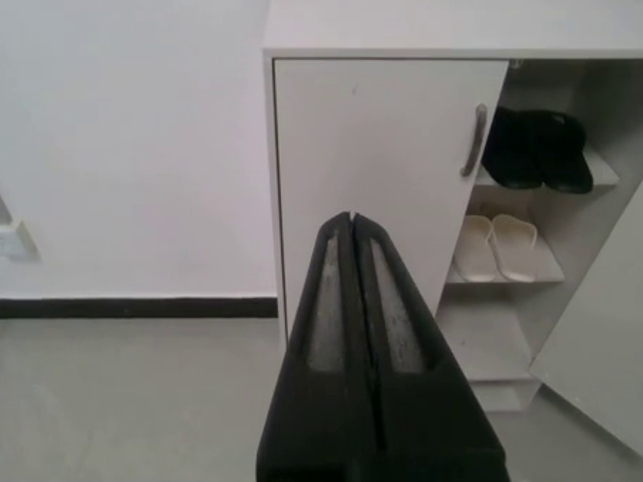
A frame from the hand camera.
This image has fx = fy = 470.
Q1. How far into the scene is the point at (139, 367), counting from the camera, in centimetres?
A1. 116.9 centimetres

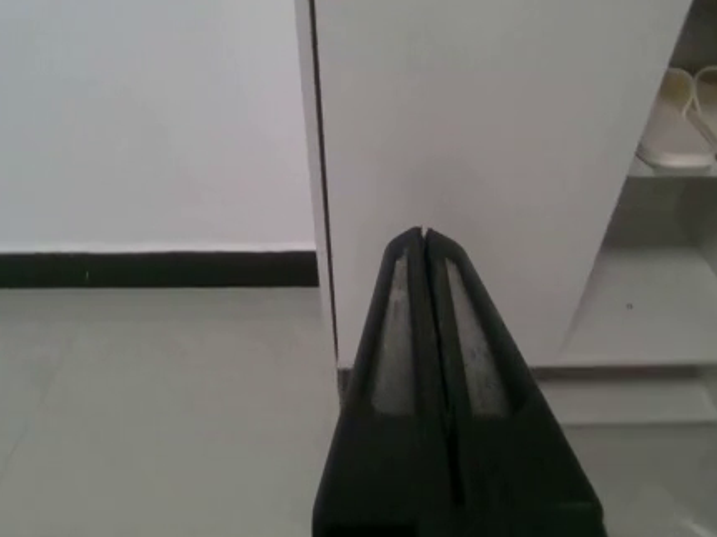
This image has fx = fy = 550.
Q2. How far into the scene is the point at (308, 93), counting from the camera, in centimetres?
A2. 41.2 centimetres

